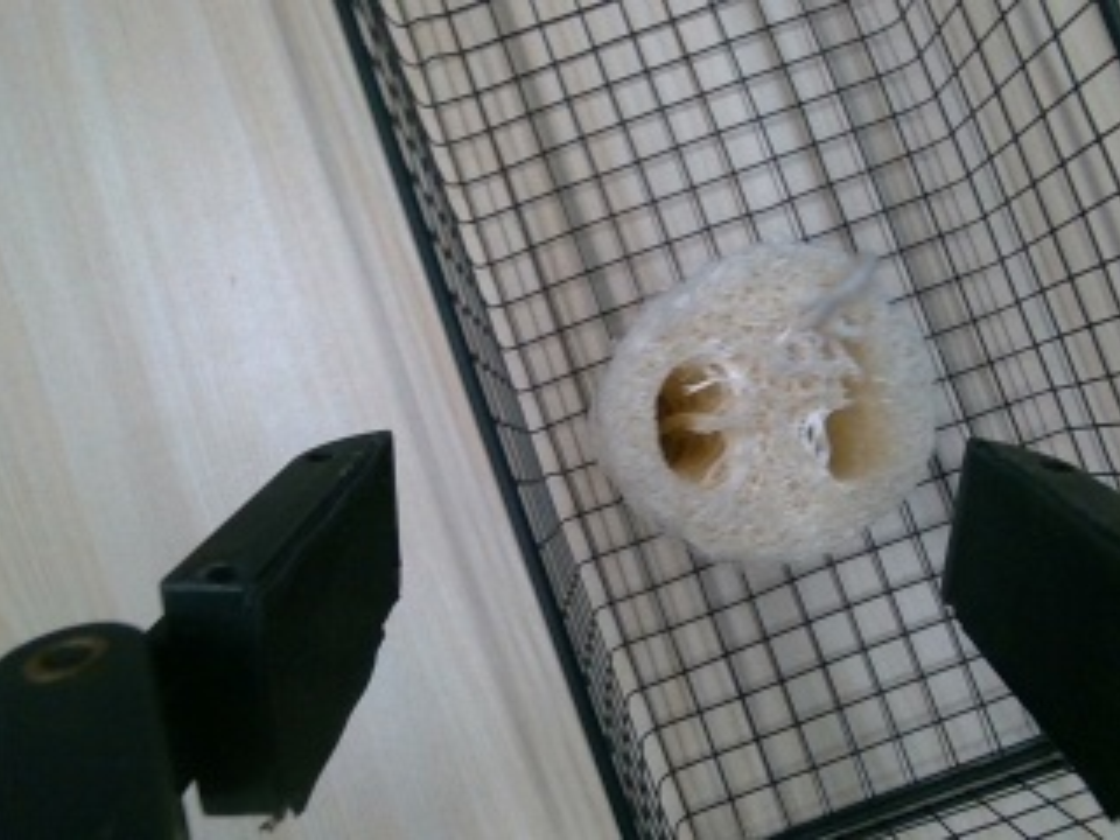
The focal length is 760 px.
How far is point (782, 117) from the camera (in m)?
0.23
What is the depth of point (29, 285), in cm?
22.9
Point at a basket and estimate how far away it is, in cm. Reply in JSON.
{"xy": [631, 134], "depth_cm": 22.9}
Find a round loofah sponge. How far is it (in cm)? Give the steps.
Pixel: (761, 418)
Edge pixels: (628, 498), (909, 320)
Span in pixels = √((909 − 628)² + (498 − 320)²) = 333 px
Physical span ≈ 6.1 cm
Depth = focal length × physical span / span in pixels = 760 × 6.1 / 333 = 13.9 cm
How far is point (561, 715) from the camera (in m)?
0.22
